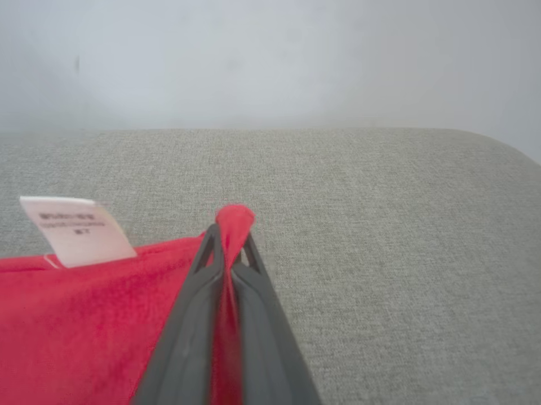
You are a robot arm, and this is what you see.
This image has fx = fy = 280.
> Report the point-to-point distance between the pale wall at pixel (236, 56) and the grey cushion at pixel (382, 225). Use cm.
From the pale wall at pixel (236, 56) to the grey cushion at pixel (382, 225) it is 26.6 cm.
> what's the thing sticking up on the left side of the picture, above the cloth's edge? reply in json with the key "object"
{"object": "white tag"}
> Give the depth of the pale wall at pixel (236, 56) relative to the camera. Use cm.
The pale wall at pixel (236, 56) has a depth from the camera of 32.7 cm.
> Depth comparison between point (456, 158) and point (386, 120): which is farther?
From the camera's viewpoint, the farther of point (456, 158) and point (386, 120) is point (386, 120).
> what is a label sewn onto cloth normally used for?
it usually gives info like the material, size or washing instructions.
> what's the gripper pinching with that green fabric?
the fabric is red, not green
